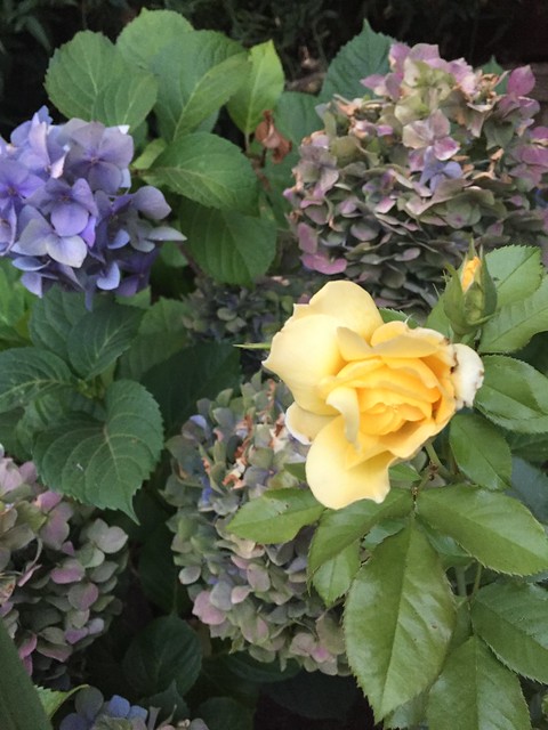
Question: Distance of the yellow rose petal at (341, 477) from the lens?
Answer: Estimated at 0.451 m.

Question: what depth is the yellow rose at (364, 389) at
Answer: That's 0.448 m.

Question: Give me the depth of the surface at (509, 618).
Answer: I'd estimate 0.550 m.

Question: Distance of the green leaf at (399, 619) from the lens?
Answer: 0.489 m or so.

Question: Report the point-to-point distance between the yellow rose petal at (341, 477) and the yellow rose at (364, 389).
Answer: Around 0.035 m.

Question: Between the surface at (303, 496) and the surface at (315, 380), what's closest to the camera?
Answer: It looks like the surface at (315, 380) is nearer.

